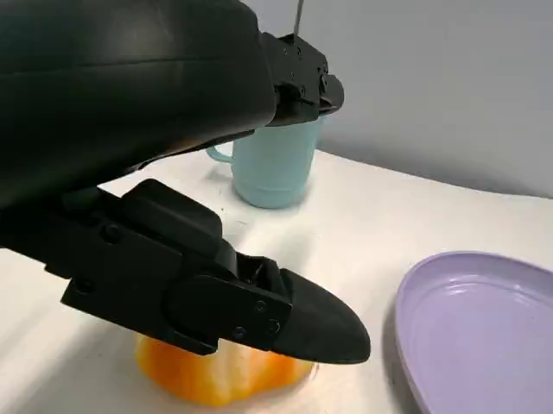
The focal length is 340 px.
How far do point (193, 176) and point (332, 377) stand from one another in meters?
0.238

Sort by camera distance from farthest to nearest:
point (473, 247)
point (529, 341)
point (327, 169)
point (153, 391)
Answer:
point (327, 169), point (473, 247), point (529, 341), point (153, 391)

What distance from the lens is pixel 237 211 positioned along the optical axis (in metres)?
0.310

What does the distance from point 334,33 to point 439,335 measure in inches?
13.19

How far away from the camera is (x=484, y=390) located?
0.193m

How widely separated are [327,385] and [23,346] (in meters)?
0.166

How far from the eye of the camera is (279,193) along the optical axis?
311 millimetres

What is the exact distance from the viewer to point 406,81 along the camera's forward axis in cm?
40.6

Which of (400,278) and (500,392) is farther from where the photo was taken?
(400,278)

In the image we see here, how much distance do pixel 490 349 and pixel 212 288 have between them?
0.694 feet

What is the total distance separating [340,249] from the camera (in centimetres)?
28.6

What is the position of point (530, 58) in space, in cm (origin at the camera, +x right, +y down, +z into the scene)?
(27.0, -16.3, 36.4)

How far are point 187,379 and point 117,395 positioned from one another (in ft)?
0.129

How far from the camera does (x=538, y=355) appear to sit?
0.711 feet

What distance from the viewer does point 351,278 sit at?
0.848ft

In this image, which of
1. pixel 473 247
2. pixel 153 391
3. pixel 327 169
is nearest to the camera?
pixel 153 391

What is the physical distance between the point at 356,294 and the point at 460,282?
82 mm

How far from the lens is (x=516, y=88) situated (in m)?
0.383

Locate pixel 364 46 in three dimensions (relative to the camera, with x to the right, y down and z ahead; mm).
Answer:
(96, -189, 392)

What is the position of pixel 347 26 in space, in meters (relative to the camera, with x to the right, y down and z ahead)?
(0.076, -0.208, 0.383)

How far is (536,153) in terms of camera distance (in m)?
0.413

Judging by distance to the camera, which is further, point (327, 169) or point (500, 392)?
point (327, 169)
